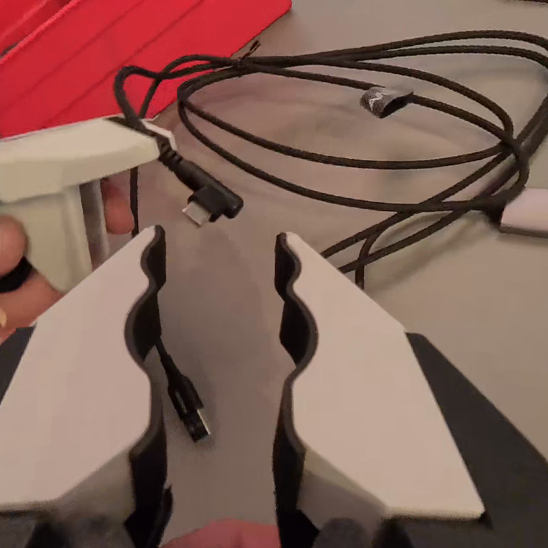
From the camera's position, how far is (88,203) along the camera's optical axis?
184mm

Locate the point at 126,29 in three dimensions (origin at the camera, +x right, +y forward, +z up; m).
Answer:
(-0.100, 0.301, 0.161)

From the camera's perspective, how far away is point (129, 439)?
0.224 ft

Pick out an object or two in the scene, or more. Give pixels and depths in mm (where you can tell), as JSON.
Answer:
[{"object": "grey table", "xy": [507, 387], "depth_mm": 195}, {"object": "cable coil", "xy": [386, 116]}]

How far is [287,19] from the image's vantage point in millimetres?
367

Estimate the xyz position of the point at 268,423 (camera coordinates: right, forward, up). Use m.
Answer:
(-0.005, 0.215, -0.070)

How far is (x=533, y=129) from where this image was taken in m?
0.243

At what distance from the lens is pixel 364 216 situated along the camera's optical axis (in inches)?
10.06

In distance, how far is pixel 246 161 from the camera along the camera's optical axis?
1.003 ft

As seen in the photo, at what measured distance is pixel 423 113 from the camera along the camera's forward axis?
277 millimetres

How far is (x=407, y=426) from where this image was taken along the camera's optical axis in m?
0.077
